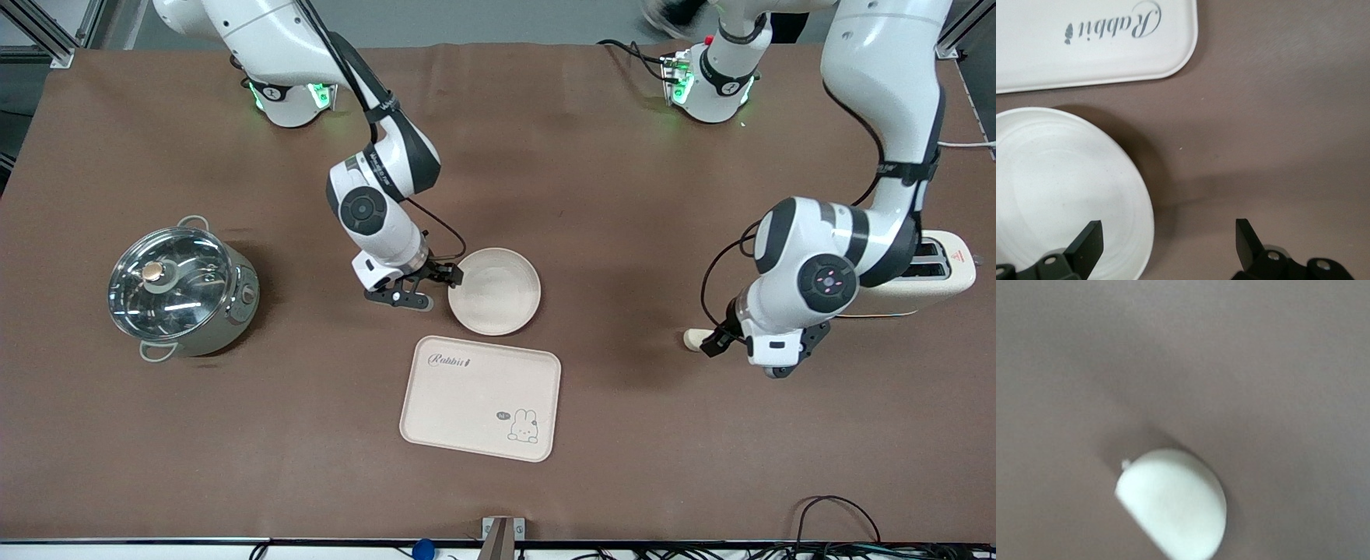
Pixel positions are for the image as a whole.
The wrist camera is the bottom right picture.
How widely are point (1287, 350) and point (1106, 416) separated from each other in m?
0.105

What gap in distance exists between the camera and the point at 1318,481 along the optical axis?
255 mm

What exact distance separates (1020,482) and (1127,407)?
8.1 cm

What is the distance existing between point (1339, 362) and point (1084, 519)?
16.9cm

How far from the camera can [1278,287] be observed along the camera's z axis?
0.789ft

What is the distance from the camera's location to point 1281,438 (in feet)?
0.831

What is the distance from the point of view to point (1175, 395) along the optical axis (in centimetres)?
25.5

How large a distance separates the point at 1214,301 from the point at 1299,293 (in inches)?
1.71

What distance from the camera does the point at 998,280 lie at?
253 mm

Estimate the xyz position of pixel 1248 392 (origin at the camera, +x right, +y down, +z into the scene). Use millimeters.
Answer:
(35, -15, 251)

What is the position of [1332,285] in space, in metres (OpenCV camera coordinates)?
(0.076, -0.069, 0.238)

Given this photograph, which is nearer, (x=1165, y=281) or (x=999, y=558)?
(x=1165, y=281)

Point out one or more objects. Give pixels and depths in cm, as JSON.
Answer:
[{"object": "bun", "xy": [1172, 508], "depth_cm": 23.7}]

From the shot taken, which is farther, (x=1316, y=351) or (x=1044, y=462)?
(x=1044, y=462)

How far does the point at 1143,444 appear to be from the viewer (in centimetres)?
26.1

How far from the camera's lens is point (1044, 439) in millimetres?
266

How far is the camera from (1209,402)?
25.4 centimetres

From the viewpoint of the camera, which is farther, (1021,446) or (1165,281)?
(1021,446)
